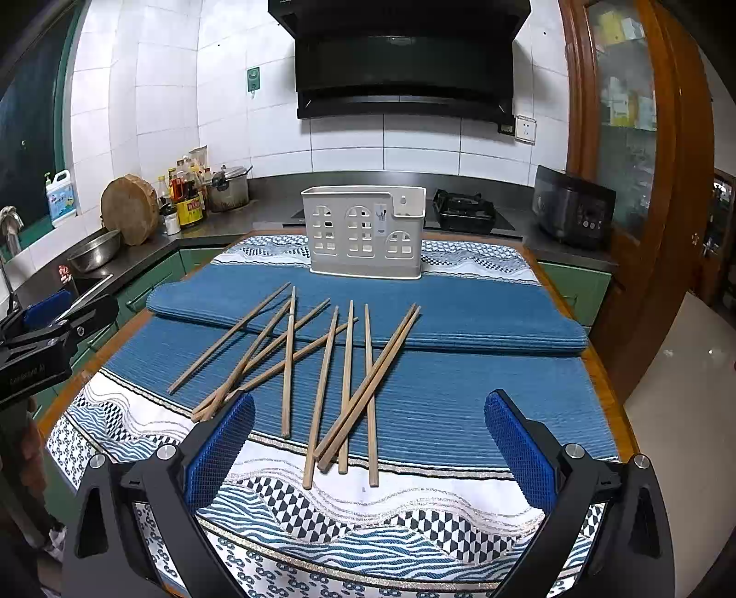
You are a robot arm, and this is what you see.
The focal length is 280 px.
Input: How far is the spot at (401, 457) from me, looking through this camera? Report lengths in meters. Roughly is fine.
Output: about 0.22 meters
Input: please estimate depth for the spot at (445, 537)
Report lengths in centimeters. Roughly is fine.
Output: about 15 centimeters
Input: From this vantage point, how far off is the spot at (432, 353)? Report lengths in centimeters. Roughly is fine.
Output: about 32 centimeters
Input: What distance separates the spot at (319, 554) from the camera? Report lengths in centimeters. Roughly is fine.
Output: about 14 centimeters
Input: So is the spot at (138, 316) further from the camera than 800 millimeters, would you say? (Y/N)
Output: N
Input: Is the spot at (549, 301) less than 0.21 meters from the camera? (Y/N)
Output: N
